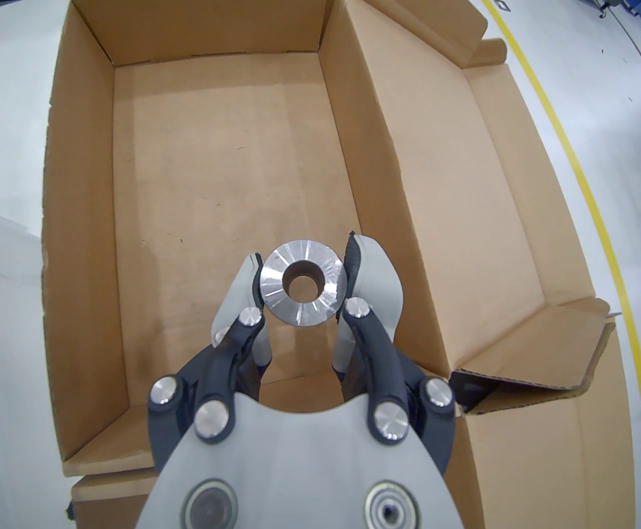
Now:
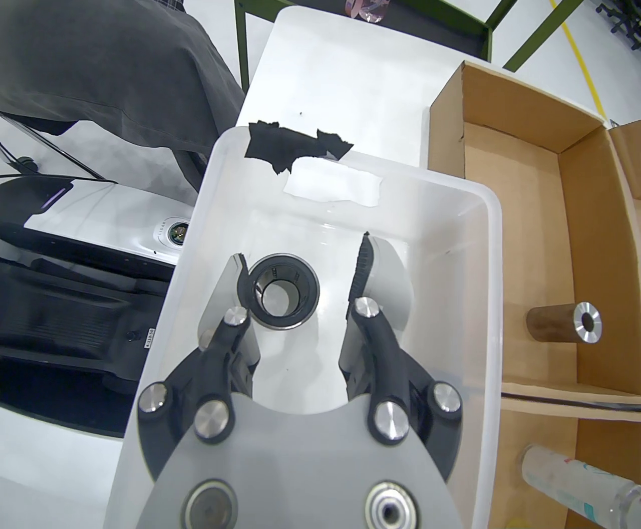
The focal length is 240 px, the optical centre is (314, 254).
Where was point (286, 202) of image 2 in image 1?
out of view
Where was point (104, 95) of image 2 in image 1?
out of view
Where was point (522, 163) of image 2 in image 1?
[257, 86]
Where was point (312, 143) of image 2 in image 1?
out of view
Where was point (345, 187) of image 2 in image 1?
out of view
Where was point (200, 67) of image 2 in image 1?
out of view
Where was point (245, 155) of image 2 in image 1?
out of view
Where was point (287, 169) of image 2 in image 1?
out of view
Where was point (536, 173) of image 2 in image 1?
[282, 91]
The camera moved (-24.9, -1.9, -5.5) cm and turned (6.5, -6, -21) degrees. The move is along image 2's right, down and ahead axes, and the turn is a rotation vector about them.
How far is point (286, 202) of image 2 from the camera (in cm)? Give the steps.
Match in image 1: out of view, so can't triangulate
Estimated depth ≈ 22.6 cm
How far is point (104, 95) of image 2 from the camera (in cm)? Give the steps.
Match in image 1: out of view, so can't triangulate
Estimated depth ≈ 31.8 cm
